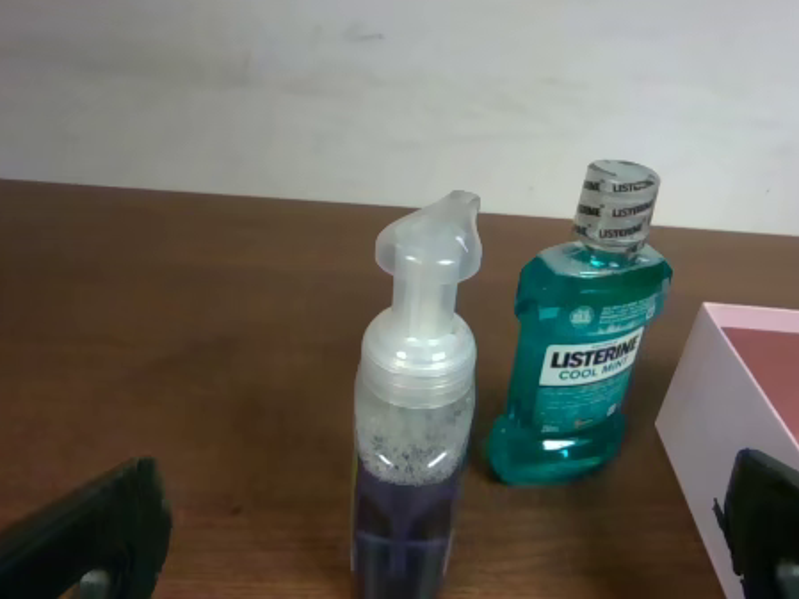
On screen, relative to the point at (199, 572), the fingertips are higher.
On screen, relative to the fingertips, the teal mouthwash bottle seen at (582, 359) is higher.
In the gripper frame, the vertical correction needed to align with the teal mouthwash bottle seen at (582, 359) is 7.9 centimetres down.
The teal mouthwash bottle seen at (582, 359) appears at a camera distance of 26.7 centimetres.
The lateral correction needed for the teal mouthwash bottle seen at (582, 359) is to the right.
